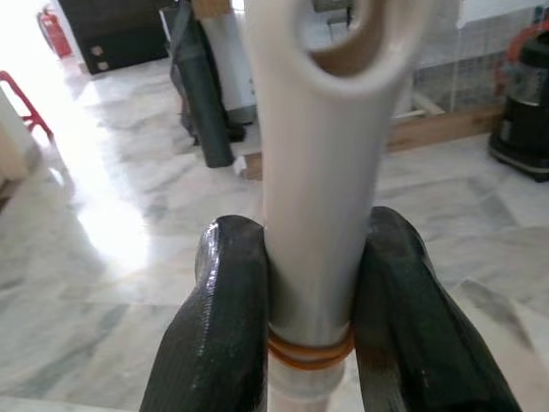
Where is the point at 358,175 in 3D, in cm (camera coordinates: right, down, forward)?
(1.4, -0.5, 6.8)

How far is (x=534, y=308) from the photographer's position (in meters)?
0.951

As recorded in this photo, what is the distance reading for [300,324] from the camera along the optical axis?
0.088 meters

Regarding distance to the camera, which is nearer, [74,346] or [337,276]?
[337,276]

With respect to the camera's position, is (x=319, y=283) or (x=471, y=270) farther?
(x=471, y=270)

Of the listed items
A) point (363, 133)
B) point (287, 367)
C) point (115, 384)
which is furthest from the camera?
point (115, 384)

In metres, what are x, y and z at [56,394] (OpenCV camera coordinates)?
(-0.516, 0.445, 0.975)

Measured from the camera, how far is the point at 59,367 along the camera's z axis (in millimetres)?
1038

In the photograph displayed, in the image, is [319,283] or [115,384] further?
[115,384]

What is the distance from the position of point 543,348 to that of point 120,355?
3.226ft

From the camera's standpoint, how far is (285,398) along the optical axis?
108mm

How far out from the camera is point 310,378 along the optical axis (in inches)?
3.91

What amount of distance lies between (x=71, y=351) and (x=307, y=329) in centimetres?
117.6

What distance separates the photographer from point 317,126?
0.062 m

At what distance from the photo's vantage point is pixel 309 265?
78mm

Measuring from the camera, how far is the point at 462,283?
41.04 inches

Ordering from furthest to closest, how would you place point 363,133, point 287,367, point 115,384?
point 115,384 > point 287,367 > point 363,133

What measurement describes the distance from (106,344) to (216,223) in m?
1.121

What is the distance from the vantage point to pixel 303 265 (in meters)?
0.078

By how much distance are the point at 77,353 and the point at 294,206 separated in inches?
46.51

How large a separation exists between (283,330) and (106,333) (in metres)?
1.154

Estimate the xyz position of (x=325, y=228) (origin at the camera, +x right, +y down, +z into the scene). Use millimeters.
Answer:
(9, 4, 72)
